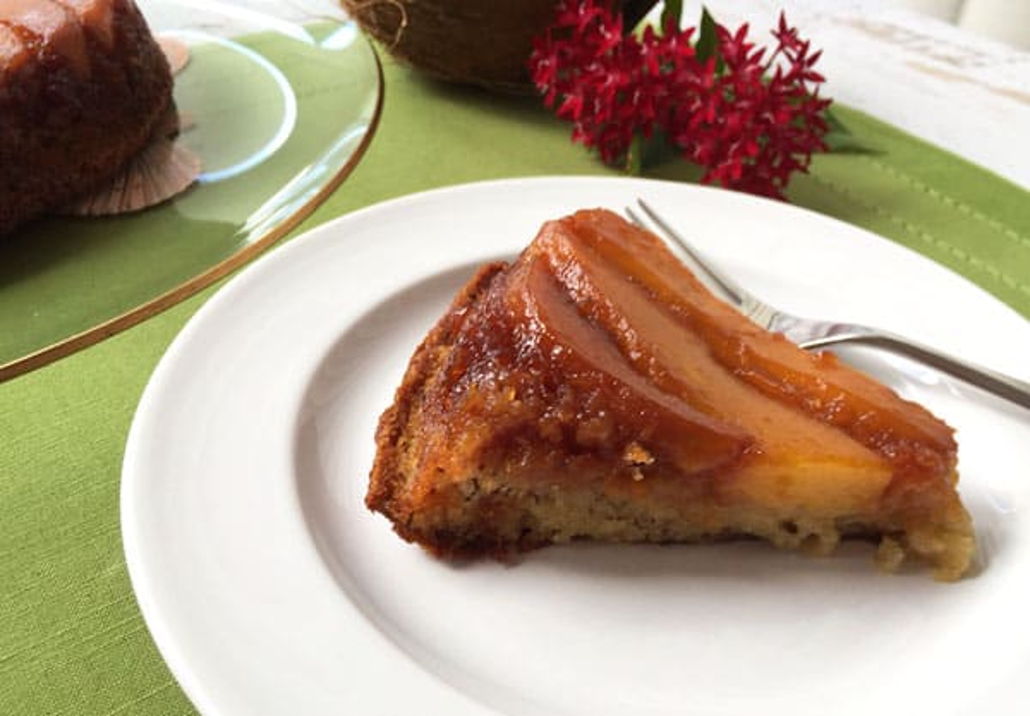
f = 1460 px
Operator: Depth of the cake slice @ (649,421) from the viewer? I need it in m.
Robot: 0.269 m
Operator: I'm trying to tell which is farther from the camera, the spot at (175,584) or the spot at (109,412).
Robot: the spot at (109,412)
Operator: What's the z-distance of the spot at (895,436) from the camera? I need it in m.
Robot: 0.275 m
